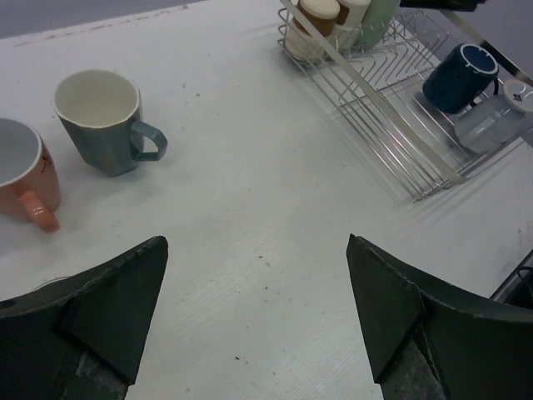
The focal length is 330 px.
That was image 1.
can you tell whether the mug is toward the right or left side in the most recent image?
left

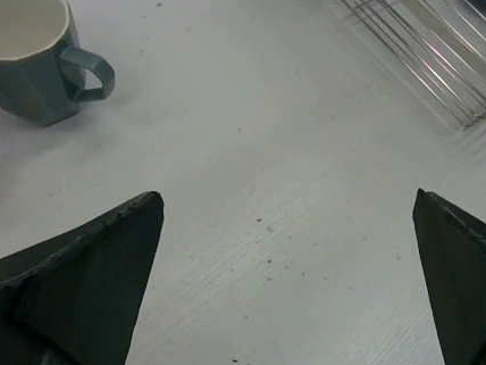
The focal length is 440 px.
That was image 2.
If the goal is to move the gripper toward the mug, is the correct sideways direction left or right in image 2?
left

